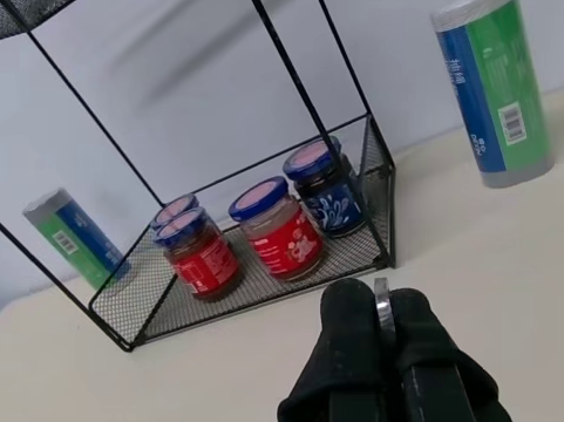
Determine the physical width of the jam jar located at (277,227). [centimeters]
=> I'd say 5.4 cm.
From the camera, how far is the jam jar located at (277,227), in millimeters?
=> Its depth is about 397 mm.
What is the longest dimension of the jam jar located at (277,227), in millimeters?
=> 91 mm or so.
